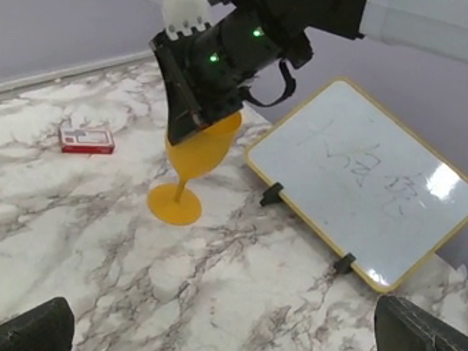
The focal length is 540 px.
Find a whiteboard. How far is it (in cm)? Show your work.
Position in the image: (384, 200)
Endpoints: (296, 109), (435, 248)
Apparent size = sqrt((435 - 296)^2 + (248 - 109)^2) = 197 px
Real size ≈ 29.3 cm
Distance from the camera = focal length * real size / apparent size = 540 * 29.3 / 197 = 80.3 cm
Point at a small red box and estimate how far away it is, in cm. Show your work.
Position in the image: (77, 141)
Endpoints: (60, 138), (113, 143)
Apparent size = sqrt((113 - 60)^2 + (143 - 138)^2) = 53 px
Real size ≈ 7.1 cm
Distance from the camera = focal length * real size / apparent size = 540 * 7.1 / 53 = 72.3 cm
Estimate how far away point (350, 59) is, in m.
0.87
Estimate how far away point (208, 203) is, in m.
0.75
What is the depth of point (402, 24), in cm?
39.7
